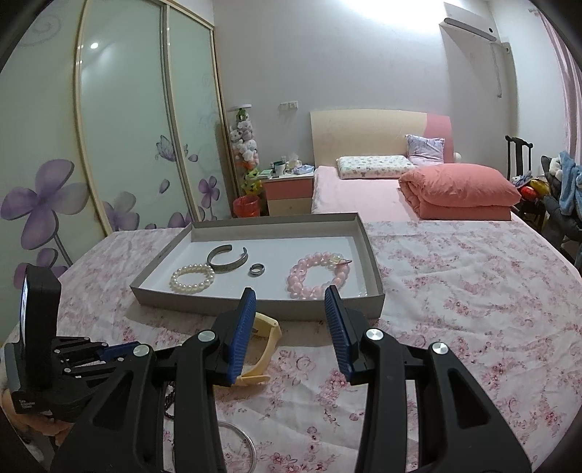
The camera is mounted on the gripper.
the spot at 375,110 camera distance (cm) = 174.2
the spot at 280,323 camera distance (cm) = 22.6
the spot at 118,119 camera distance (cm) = 81.6
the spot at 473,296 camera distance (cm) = 20.2
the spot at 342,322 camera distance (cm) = 8.7
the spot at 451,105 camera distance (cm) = 156.3
